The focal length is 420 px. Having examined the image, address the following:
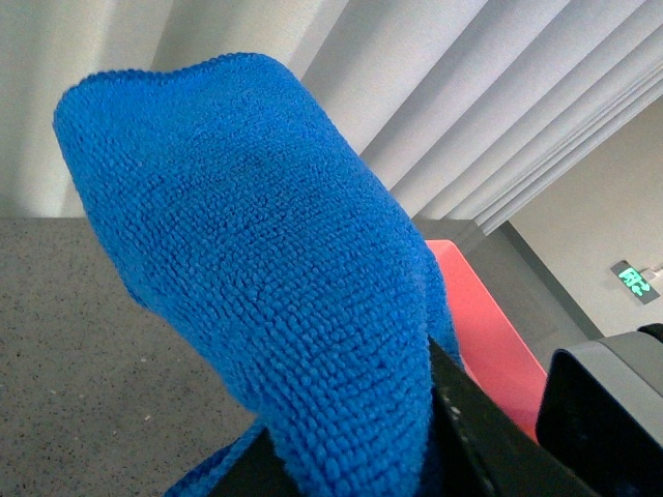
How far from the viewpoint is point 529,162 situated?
960 millimetres

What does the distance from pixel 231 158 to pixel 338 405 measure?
72mm

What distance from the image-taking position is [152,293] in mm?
84

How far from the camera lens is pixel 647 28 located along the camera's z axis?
68.0 cm

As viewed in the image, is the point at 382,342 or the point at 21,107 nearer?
the point at 382,342

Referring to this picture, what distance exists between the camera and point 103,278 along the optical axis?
43.2 centimetres

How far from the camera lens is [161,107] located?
119mm

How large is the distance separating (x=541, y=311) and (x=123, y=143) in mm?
1132

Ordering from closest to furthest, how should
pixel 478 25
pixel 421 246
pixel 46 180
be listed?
pixel 421 246 < pixel 46 180 < pixel 478 25

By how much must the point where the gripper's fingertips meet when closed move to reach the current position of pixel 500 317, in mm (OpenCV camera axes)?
(261, 78, 555)

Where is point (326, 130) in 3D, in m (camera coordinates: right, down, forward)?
(-0.002, -0.040, 0.135)

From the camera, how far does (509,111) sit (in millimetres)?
723

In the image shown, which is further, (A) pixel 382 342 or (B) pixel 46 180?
(B) pixel 46 180

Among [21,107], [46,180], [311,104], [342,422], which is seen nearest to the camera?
[342,422]

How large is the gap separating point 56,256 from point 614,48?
34.90 inches

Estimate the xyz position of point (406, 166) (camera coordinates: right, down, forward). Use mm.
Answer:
(132, -155, 725)

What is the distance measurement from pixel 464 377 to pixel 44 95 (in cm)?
42.4

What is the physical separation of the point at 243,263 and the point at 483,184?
1.005 m

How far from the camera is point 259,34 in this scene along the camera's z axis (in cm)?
37.5

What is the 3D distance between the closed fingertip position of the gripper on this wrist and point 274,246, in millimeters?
34

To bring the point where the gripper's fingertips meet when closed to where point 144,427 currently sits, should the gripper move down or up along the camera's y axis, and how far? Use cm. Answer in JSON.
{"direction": "down", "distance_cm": 12.9}

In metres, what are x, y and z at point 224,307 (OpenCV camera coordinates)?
(-0.020, 0.010, 0.077)

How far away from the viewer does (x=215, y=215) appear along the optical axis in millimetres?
93

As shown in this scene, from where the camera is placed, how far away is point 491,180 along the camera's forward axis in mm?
990

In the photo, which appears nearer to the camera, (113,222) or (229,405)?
(113,222)

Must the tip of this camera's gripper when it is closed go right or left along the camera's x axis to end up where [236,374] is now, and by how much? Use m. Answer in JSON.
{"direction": "left", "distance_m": 0.025}
